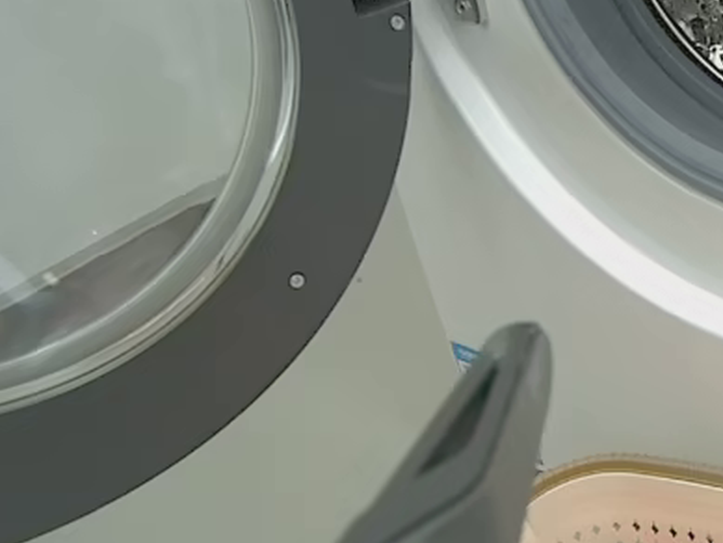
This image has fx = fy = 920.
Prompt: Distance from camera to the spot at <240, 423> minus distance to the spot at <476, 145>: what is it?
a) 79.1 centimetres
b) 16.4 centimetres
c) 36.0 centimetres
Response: c

